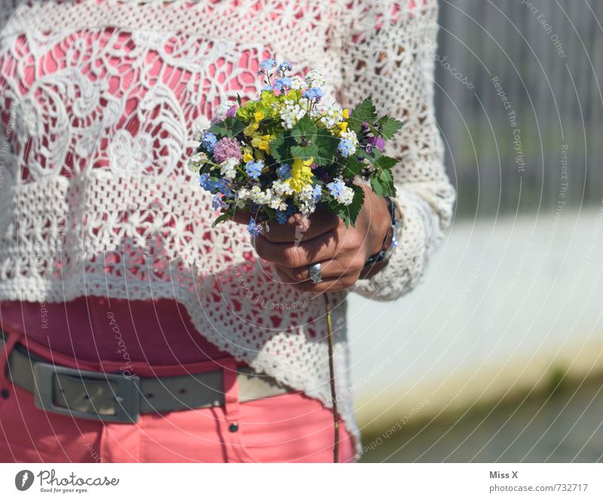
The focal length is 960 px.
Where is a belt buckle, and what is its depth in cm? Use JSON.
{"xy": [120, 394], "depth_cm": 93.0}
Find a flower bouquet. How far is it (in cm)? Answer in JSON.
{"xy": [294, 157], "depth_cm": 78.7}
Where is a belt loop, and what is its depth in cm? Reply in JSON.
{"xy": [231, 390], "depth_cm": 93.9}
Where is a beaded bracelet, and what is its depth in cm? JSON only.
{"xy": [393, 237], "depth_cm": 93.0}
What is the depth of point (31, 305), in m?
0.982
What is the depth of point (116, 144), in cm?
94.6
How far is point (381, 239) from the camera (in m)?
0.913
